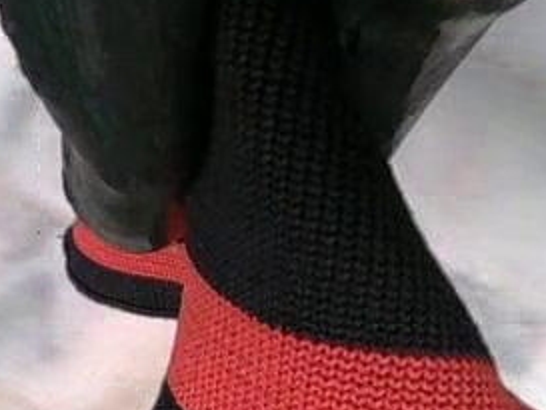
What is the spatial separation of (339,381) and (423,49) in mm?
26

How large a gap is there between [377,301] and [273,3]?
0.075 feet

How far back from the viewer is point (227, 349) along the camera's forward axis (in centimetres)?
6.3

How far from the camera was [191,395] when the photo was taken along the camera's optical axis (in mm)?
64

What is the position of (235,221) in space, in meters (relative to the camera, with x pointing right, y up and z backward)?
(-0.003, -0.001, -0.063)

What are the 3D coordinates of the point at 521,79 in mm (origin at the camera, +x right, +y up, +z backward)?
(211, 105, -730)

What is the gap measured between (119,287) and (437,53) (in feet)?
0.209

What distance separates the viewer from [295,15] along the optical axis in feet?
0.197

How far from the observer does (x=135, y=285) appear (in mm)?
110

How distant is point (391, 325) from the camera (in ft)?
0.194

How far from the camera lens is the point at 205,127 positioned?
6.6cm

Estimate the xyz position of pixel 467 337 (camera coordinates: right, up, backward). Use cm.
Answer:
(1.4, -1.0, -6.0)

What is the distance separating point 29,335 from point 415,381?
89.4cm

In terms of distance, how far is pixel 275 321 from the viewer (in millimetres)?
61

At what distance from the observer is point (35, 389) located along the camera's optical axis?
90.9cm

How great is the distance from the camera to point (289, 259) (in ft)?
0.199
